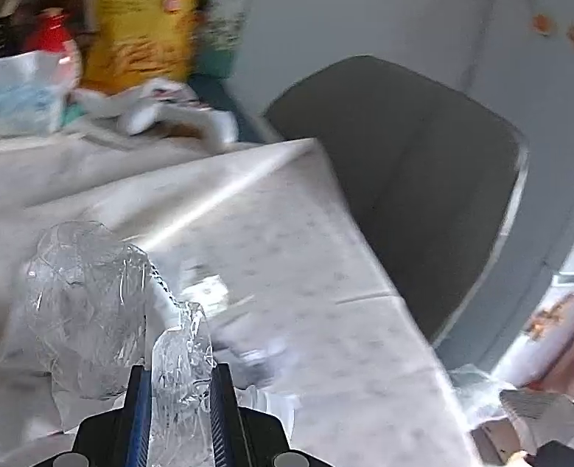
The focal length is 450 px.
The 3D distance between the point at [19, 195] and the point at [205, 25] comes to 0.641 m.
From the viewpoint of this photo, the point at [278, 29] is 1.012 m away.
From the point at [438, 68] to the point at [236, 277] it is 1.064 m.
